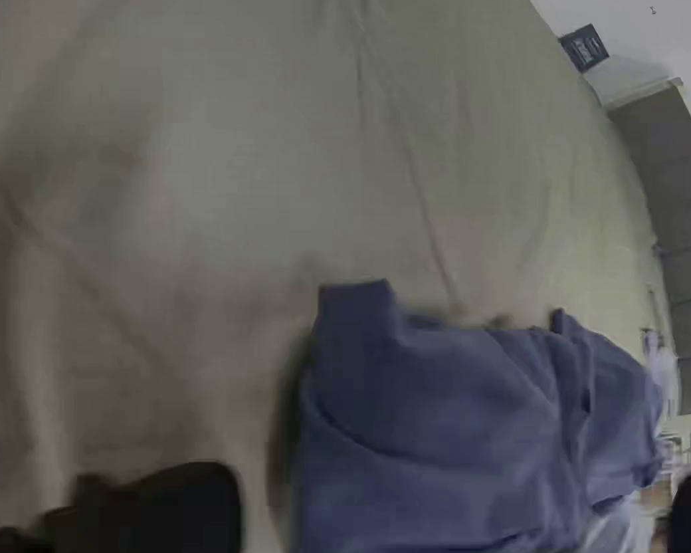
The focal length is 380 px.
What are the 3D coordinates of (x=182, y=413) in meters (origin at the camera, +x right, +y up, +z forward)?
(-0.053, -0.041, 0.109)

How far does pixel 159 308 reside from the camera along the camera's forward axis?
113 millimetres

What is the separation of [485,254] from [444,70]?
6.11 inches

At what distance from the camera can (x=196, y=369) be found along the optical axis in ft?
0.381

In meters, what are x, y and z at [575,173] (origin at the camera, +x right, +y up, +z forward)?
(0.318, 0.154, 0.454)

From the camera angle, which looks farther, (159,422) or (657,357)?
(657,357)

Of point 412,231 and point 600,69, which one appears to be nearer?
point 412,231

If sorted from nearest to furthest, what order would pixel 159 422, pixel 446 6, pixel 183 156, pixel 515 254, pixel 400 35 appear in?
pixel 159 422 < pixel 183 156 < pixel 400 35 < pixel 515 254 < pixel 446 6

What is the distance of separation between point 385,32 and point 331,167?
13.2 cm

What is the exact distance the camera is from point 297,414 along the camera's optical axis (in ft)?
0.442

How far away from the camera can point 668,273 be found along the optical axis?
791mm

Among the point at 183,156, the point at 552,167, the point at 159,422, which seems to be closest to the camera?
the point at 159,422

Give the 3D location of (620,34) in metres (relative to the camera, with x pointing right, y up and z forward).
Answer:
(0.827, 0.841, 0.839)

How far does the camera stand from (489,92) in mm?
315

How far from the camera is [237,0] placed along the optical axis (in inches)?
6.04

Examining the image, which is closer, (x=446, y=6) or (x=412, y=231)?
(x=412, y=231)

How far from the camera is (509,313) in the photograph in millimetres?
245

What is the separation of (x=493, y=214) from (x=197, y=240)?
0.213 m

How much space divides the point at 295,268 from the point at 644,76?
1535 mm

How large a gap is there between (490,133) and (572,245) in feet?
0.590

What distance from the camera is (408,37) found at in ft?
0.799

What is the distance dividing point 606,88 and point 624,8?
368mm

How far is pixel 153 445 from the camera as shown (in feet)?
0.328
